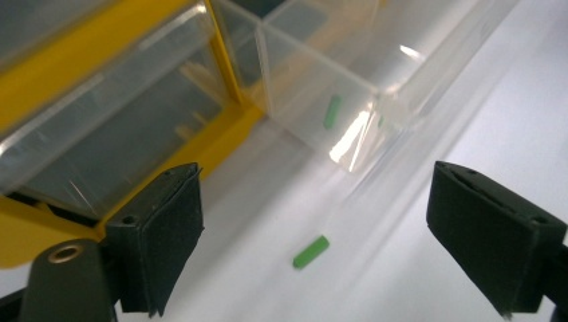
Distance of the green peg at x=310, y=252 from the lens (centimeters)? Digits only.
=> 17.6
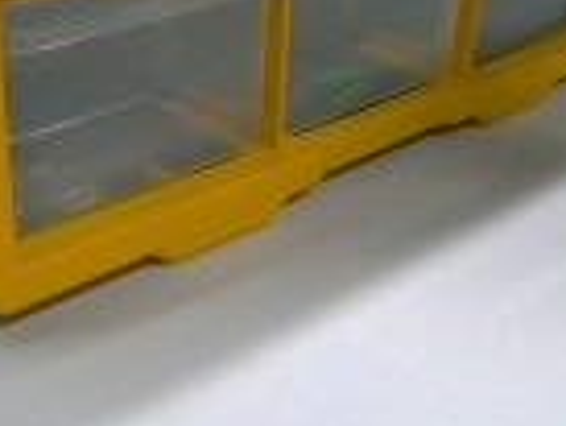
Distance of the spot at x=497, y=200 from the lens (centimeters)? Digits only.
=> 37.8
